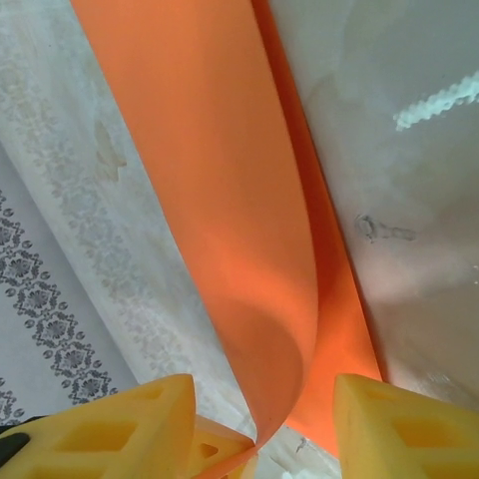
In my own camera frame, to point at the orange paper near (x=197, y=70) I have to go up.
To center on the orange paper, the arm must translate left.
